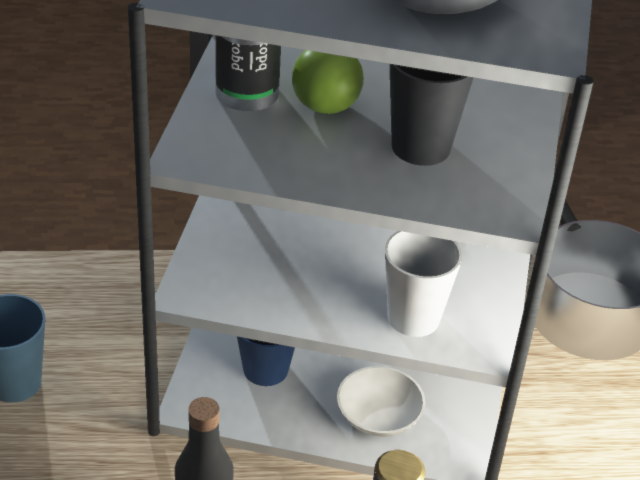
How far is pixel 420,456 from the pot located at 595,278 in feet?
1.4
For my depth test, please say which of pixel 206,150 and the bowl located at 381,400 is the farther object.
bowl located at 381,400
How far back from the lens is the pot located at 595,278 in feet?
5.8
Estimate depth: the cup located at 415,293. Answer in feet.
4.3
